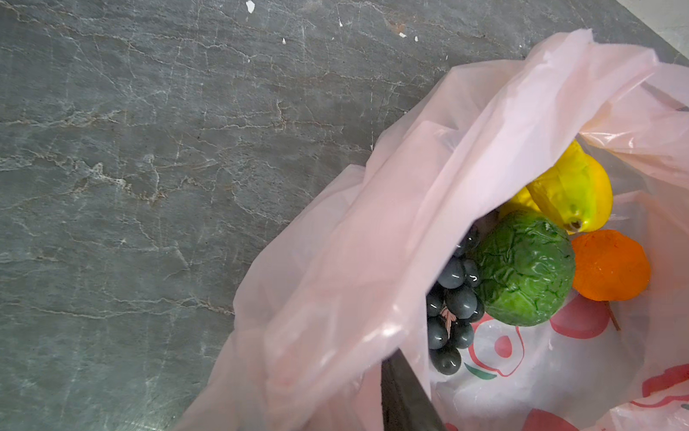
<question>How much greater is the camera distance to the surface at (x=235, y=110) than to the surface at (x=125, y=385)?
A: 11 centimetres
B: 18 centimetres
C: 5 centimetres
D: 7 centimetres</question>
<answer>C</answer>
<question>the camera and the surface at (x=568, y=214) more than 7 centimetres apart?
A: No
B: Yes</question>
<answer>B</answer>
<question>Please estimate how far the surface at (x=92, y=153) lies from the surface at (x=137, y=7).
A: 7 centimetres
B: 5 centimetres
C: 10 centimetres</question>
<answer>C</answer>
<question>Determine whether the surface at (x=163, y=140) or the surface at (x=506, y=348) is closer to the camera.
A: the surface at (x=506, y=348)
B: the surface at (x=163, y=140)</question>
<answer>B</answer>
